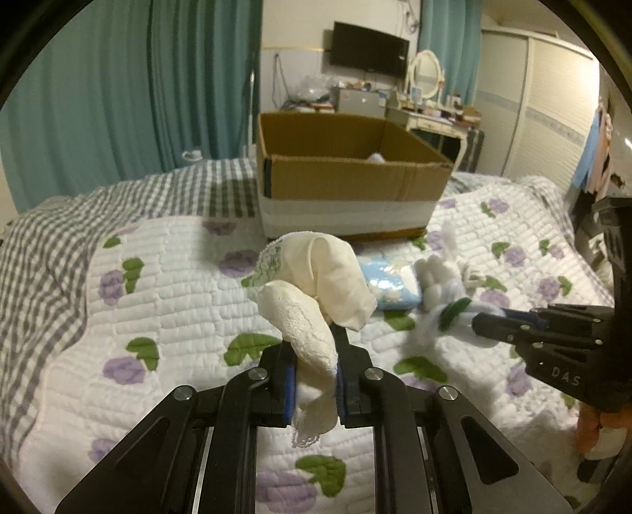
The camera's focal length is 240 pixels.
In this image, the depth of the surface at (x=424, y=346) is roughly 20.2 cm.
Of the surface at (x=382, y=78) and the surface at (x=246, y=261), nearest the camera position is the surface at (x=246, y=261).
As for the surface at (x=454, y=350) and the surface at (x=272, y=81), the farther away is the surface at (x=272, y=81).
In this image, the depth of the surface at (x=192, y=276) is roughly 22.0 cm.
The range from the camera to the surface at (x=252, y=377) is 7.2 cm.
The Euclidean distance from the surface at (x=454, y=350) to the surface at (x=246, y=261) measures 22.4 cm.
